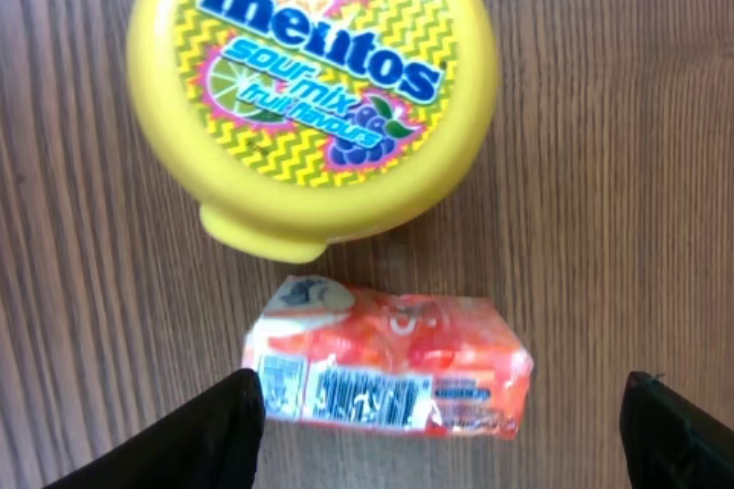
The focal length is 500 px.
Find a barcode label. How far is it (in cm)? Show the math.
Position in the image: (360, 398)
Edges: (309, 391), (430, 406)
Size in pixels = sqrt((430 - 309)^2 + (406 - 391)^2) = 122 px
Physical size: about 3.0 cm
Distance from the camera = focal length * physical size / size in pixels = 500 * 3.0 / 122 = 12.3 cm
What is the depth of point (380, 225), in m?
0.078
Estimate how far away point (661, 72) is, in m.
0.178
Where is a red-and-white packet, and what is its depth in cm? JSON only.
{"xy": [408, 365], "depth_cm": 12.4}
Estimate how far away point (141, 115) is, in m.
0.070
